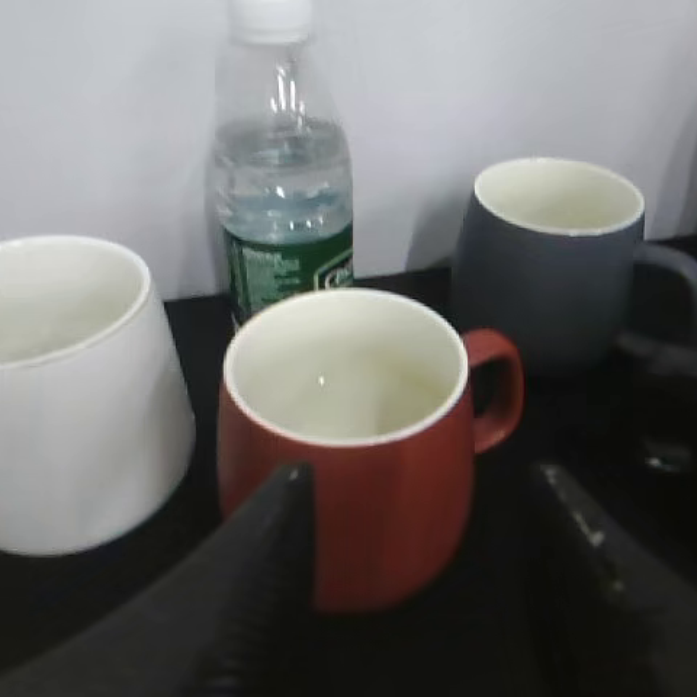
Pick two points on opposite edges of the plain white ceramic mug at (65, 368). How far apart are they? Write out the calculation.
Real size ~ 11.6 cm
Opposite edges: (65, 235), (65, 553)
Apparent size = 553 - 235 = 318 px
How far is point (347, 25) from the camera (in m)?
0.327
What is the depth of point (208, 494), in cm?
27.1
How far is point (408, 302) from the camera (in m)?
0.247
